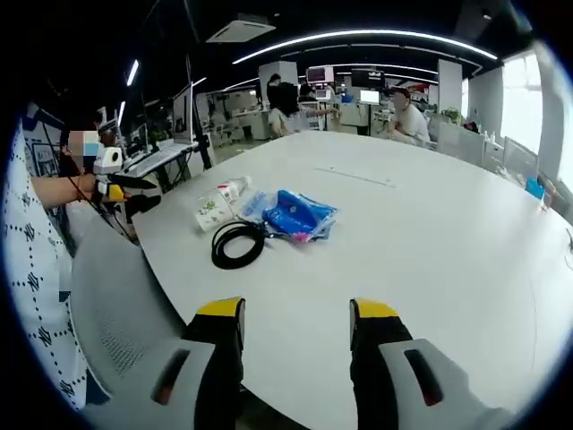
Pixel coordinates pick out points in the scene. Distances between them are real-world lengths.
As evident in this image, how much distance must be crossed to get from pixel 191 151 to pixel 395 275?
0.71 m

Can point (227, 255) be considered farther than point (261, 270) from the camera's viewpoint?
Yes

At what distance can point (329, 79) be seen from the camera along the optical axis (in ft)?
9.19

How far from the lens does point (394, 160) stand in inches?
26.19

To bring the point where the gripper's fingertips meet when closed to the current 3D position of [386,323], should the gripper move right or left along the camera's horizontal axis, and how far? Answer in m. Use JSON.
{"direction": "right", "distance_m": 0.035}

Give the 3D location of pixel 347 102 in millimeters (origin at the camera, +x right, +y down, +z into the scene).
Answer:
(1505, -3332, 4579)

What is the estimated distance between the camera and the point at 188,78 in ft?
1.75

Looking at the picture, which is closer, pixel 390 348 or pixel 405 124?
pixel 390 348

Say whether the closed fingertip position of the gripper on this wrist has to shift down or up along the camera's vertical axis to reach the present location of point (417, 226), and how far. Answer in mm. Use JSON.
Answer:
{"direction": "up", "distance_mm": 37}

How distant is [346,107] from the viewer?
14.975 ft

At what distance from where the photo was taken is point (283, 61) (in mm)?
4325

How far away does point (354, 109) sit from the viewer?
4475mm

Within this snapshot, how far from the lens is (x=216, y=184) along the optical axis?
0.62 meters

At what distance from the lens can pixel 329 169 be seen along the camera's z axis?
617 millimetres

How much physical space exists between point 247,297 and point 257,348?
85 millimetres

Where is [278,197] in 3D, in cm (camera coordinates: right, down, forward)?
(-3.6, -4.3, 40.1)

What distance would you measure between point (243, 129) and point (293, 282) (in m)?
5.20

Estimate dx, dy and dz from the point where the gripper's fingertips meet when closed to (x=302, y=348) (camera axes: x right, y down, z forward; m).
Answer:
(-0.003, 0.110, 0.071)

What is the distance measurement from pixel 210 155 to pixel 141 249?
1889 mm

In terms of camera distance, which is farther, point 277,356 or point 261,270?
point 261,270

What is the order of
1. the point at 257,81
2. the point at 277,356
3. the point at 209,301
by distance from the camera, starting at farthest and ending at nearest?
the point at 257,81 > the point at 209,301 > the point at 277,356

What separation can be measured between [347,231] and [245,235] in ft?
0.68

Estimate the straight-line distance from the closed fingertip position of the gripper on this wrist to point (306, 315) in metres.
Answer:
0.14

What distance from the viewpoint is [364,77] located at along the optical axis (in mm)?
2456

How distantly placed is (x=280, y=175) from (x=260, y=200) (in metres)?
0.19

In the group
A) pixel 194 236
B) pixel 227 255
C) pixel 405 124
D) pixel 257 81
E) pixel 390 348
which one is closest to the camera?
pixel 390 348

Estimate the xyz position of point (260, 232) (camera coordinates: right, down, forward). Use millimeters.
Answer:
(-68, 29, 365)
